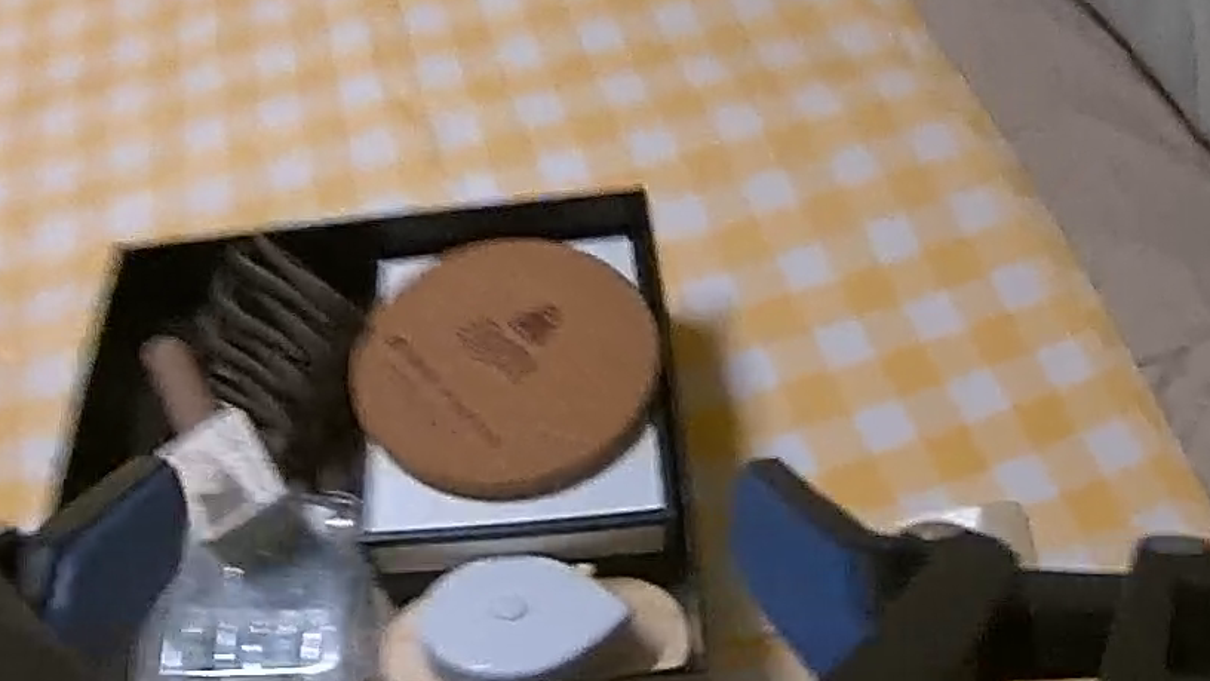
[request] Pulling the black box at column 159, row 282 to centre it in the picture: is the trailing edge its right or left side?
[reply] left
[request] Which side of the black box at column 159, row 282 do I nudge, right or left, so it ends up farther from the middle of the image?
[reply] right
